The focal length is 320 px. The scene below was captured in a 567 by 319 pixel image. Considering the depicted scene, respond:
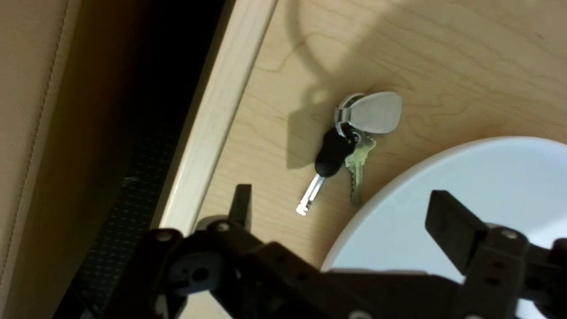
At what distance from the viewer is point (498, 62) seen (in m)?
0.20

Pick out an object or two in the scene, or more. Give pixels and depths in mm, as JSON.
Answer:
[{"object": "silvery fob", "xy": [376, 113], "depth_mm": 192}, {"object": "black-headed key", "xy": [325, 166], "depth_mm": 197}, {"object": "yellowish key", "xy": [358, 157], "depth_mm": 203}, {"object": "white plate", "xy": [496, 172], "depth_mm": 219}]

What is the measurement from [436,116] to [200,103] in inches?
5.81

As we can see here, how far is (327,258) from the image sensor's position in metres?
0.22

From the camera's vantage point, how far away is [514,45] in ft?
0.67

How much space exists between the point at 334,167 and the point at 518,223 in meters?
0.16

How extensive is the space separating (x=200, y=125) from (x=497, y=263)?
14.4cm

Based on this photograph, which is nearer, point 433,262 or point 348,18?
point 348,18

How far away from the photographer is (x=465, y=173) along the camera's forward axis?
0.703 ft

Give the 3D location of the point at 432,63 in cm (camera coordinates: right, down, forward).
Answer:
(9.0, -6.0, 19.8)

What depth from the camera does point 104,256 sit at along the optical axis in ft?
3.18

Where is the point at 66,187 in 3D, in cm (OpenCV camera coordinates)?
(-19.2, 2.3, 28.8)

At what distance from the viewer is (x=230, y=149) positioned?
0.618 feet

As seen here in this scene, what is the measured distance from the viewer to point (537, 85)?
21.6cm

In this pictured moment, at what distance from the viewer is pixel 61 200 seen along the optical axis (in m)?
0.29

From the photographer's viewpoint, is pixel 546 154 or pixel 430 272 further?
pixel 430 272

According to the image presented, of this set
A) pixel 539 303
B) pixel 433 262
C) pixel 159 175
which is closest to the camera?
pixel 539 303

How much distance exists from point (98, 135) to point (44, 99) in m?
0.16
